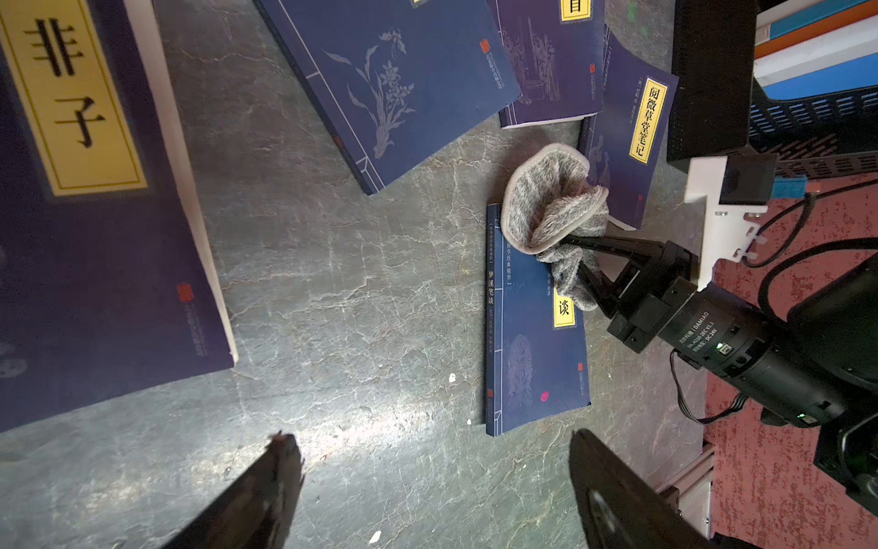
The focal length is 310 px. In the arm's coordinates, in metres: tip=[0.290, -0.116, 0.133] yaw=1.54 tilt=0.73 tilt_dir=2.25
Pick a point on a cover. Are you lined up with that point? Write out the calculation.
Cover: pixel (111, 325)
Spot straight below the gripper: (327, 354)
Offset right in the image ≈ -0.091 m
Offset up in the image ≈ 0.030 m
Image right, in the arm's axes = (cos(yaw), sin(yaw)) = (cos(1.54), sin(1.54)) = (0.031, 1.000)
Image up, in the arm's axes = (-sin(yaw), cos(yaw)) = (-1.000, 0.031)
Move = offset right * image right + offset up * image up = -0.091 * (0.031, 1.000) + 0.030 * (-1.000, 0.031) = (-0.033, -0.090) m
Goal = tip + move = (0.290, -0.116) + (-0.033, -0.090) = (0.257, -0.206) m
Length of the move = sqrt((-0.033)^2 + (-0.090)^2) = 0.096 m
Lined up (within 0.02 m)? 0.096 >= 0.02, so no
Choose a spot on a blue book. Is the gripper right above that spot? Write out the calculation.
Blue book: pixel (550, 33)
Spot straight below the gripper: (327, 354)
Offset right in the image ≈ 0.197 m
Offset up in the image ≈ 0.253 m
Image right, in the arm's axes = (cos(yaw), sin(yaw)) = (cos(1.54), sin(1.54)) = (0.031, 1.000)
Image up, in the arm's axes = (-sin(yaw), cos(yaw)) = (-1.000, 0.031)
Move = offset right * image right + offset up * image up = 0.197 * (0.031, 1.000) + 0.253 * (-1.000, 0.031) = (-0.247, 0.205) m
Goal = tip + move = (0.290, -0.116) + (-0.247, 0.205) = (0.043, 0.089) m
Length of the move = sqrt((-0.247)^2 + 0.205^2) = 0.321 m
Lined up (within 0.02 m)? 0.321 >= 0.02, so no
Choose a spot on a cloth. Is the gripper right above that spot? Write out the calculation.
Cloth: pixel (553, 207)
Spot straight below the gripper: (327, 354)
Offset right in the image ≈ 0.171 m
Offset up in the image ≈ 0.097 m
Image right, in the arm's axes = (cos(yaw), sin(yaw)) = (cos(1.54), sin(1.54)) = (0.031, 1.000)
Image up, in the arm's axes = (-sin(yaw), cos(yaw)) = (-1.000, 0.031)
Move = offset right * image right + offset up * image up = 0.171 * (0.031, 1.000) + 0.097 * (-1.000, 0.031) = (-0.092, 0.174) m
Goal = tip + move = (0.290, -0.116) + (-0.092, 0.174) = (0.198, 0.058) m
Length of the move = sqrt((-0.092)^2 + 0.174^2) = 0.197 m
Lined up (within 0.02 m)? 0.197 >= 0.02, so no
